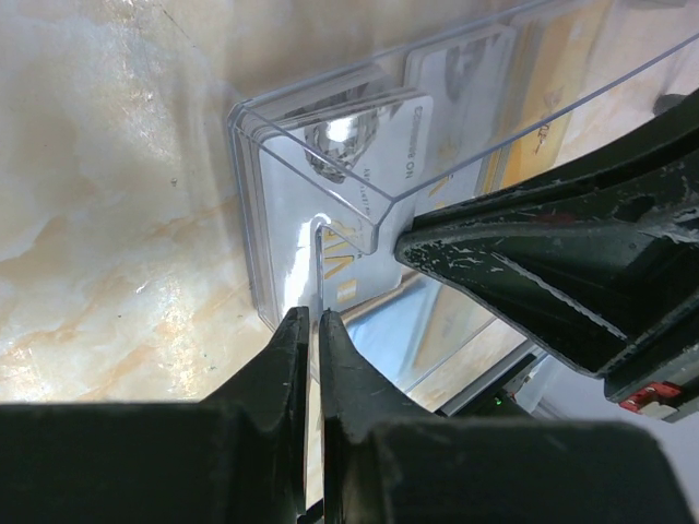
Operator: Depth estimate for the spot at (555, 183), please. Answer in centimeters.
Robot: About 15.1 centimeters.
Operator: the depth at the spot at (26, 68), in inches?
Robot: About 3.7 inches.
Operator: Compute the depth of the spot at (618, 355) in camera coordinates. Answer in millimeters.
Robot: About 153 millimeters.
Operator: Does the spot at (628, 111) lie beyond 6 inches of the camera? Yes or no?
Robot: Yes.
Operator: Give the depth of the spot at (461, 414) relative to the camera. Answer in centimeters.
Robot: About 51.5 centimeters.
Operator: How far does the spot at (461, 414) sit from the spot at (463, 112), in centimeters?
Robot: About 39.9 centimeters.
